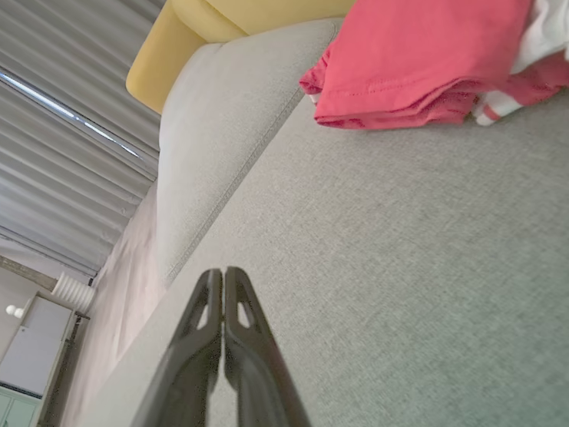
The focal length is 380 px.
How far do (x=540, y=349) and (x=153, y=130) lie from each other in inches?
145.63

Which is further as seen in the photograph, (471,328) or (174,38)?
(174,38)

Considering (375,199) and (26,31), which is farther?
(26,31)

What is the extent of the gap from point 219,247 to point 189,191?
1.136 ft

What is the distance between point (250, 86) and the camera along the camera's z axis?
0.683 meters

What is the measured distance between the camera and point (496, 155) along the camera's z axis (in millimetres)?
184

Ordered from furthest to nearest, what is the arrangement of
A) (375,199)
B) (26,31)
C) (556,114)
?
(26,31) > (375,199) > (556,114)

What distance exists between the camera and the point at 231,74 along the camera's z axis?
0.899 m

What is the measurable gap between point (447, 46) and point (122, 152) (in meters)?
3.712

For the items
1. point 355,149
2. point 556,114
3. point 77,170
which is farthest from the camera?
point 77,170

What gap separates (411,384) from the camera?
0.155 meters

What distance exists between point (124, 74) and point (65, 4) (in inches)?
26.68

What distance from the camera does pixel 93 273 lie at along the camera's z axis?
149.92 inches

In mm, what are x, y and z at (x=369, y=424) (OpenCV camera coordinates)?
(36, 88, 157)

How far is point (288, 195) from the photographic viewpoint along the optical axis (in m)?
0.306

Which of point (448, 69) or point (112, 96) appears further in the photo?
point (112, 96)

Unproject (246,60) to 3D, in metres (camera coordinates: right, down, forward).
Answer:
(-0.086, -0.337, 0.863)

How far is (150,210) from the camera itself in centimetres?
297.9

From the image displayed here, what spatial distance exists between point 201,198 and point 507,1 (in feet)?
1.725

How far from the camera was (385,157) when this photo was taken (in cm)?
24.0

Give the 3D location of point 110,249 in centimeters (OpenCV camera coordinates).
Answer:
(-184.2, 37.0, 378.3)

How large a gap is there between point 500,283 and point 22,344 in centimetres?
288.5

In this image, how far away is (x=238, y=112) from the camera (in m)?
0.664
